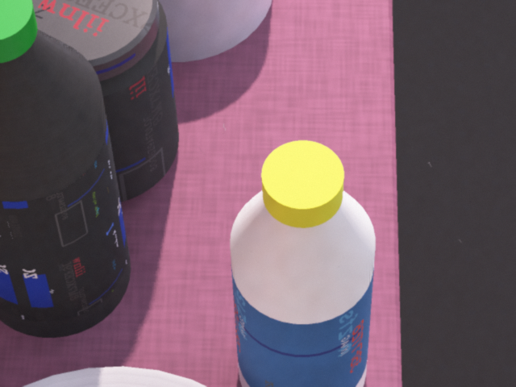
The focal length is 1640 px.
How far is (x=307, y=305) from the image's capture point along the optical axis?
62.0 cm

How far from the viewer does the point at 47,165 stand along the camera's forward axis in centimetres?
62.7

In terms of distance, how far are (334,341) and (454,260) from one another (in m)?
1.123

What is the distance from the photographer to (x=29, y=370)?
0.726 m

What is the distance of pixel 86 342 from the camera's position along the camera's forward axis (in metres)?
0.733

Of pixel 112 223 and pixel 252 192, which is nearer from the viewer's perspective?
pixel 112 223

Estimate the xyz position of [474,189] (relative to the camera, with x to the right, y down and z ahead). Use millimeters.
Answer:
(239, -4, 1808)

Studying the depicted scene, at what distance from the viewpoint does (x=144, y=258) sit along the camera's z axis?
75.7cm

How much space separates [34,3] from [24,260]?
0.365ft

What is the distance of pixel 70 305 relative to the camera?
0.714 meters

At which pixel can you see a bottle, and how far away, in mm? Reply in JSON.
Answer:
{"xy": [302, 275], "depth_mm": 613}

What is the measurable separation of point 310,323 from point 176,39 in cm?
22.2

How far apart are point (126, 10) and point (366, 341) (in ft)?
0.568

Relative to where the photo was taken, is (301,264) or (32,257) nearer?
(301,264)

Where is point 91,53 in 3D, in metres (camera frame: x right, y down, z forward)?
(-0.070, -0.059, 0.685)

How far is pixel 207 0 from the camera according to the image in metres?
0.785

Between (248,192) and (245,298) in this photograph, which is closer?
(245,298)

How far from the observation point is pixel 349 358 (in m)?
0.671
